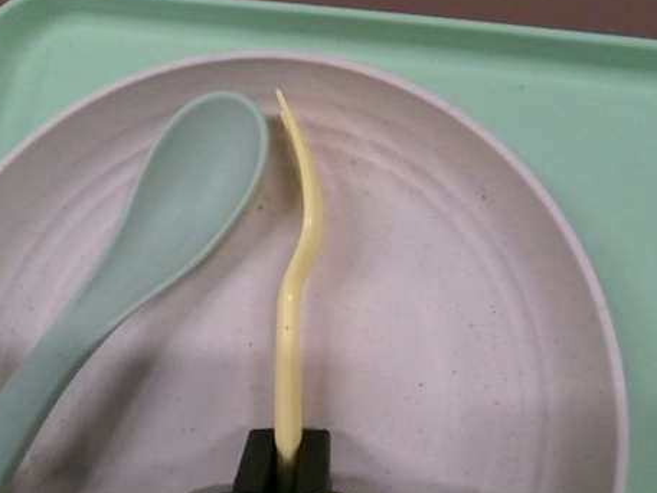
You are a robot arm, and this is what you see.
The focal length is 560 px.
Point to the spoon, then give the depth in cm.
[123, 314], 15.9cm
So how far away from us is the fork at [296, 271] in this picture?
Roughly 16.5cm.
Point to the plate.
[467, 343]
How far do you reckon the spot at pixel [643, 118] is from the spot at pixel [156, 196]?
15.3cm
